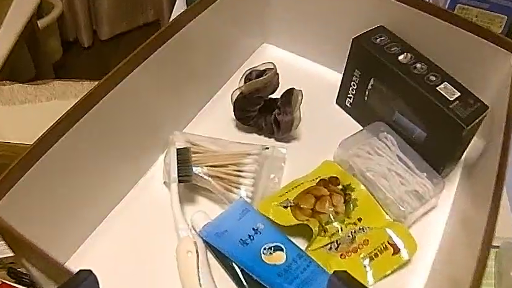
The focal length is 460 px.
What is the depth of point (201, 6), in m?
0.339
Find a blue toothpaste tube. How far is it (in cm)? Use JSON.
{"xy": [268, 260], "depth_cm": 31.0}
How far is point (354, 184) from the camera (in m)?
0.349
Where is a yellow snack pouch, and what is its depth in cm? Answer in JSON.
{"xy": [336, 222], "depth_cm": 32.7}
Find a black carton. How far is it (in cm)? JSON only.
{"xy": [411, 98], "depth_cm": 34.4}
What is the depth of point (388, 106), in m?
0.369
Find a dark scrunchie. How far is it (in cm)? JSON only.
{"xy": [268, 101], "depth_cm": 38.9}
